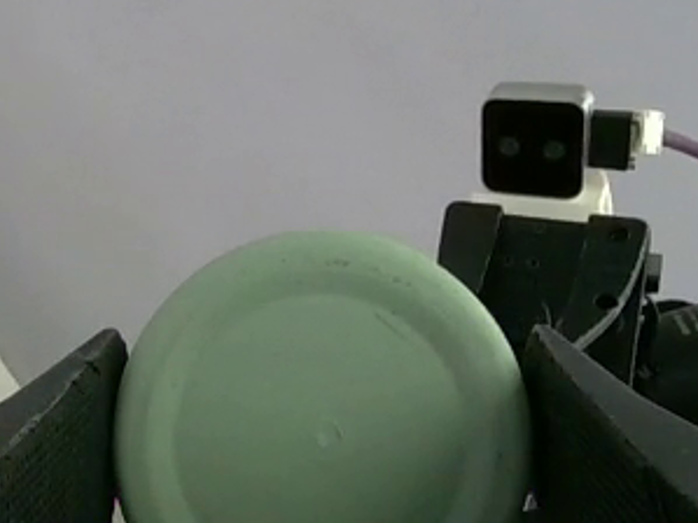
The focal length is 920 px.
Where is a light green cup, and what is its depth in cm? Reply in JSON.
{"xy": [325, 419], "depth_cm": 12.3}
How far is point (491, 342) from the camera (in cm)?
12.8
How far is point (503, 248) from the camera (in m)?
0.336
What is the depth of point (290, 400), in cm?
12.4
